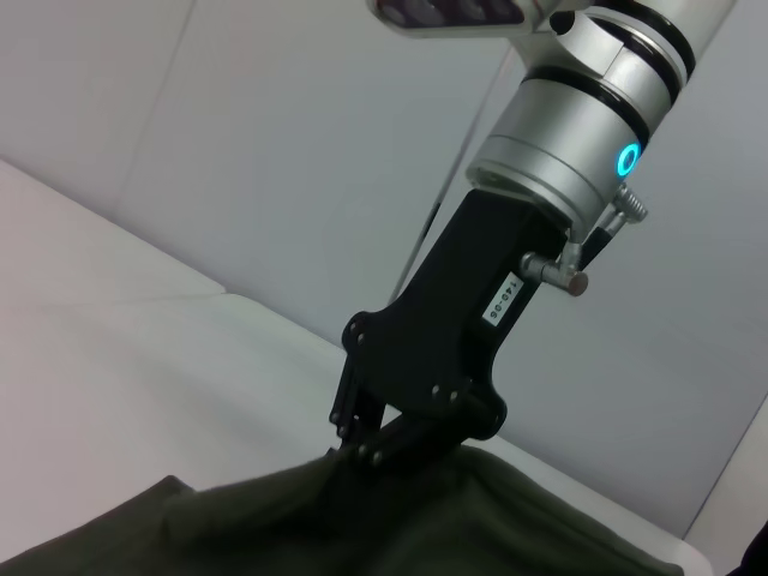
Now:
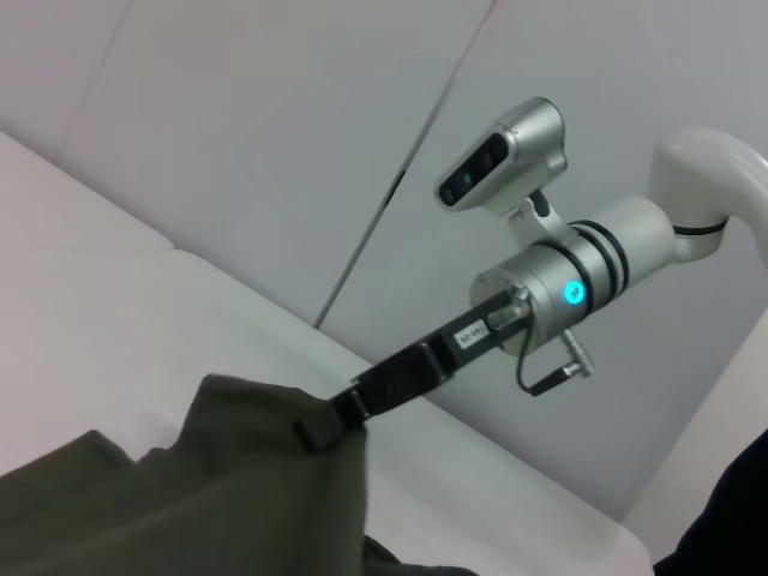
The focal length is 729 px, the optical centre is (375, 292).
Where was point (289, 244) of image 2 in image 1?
[334, 281]
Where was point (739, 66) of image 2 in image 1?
[763, 78]
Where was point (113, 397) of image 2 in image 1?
[181, 439]
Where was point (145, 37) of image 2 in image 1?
[188, 97]
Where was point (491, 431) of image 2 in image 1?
[544, 452]
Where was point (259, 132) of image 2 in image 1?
[299, 177]
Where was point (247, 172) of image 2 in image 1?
[290, 215]
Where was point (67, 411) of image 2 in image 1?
[141, 454]
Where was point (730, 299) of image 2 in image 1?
out of view
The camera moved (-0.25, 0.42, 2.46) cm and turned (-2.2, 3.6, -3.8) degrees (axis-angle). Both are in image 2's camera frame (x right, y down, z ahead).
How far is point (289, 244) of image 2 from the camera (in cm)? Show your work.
Match in image 1: (334, 281)
Lens distortion: small
Corrected for the turn = (334, 281) rotated by (2.2, -3.6, 3.8) degrees = (290, 249)
Shift in y = 249 - 244 = 5 px, too small to triangulate
Estimated depth ≈ 81.1 cm
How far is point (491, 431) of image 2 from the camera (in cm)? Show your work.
Match in image 1: (544, 452)
Lens distortion: small
Corrected for the turn = (544, 452) rotated by (2.2, -3.6, 3.8) degrees = (485, 430)
Shift in x = 485 - 491 = -6 px, too small to triangulate
Estimated depth ≈ 77.0 cm
